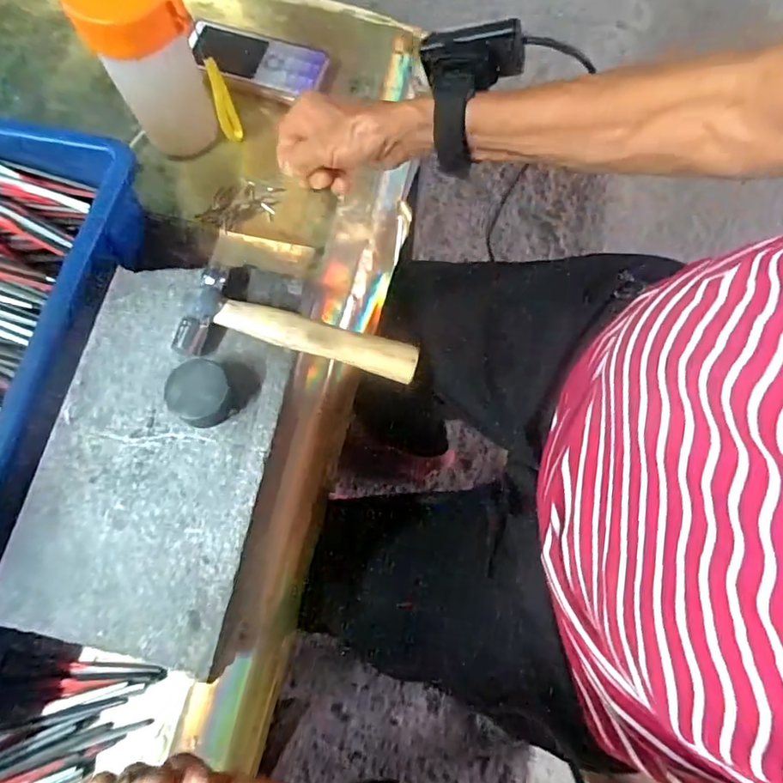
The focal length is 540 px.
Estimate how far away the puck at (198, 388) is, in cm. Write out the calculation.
Edges: (198, 357), (198, 428)
Real size ≈ 4.3 cm
Size in pixels = 428 − 357 = 71 px
Depth = focal length × real size ÷ size in pixels = 540 × 4.3 ÷ 71 = 32.7 cm
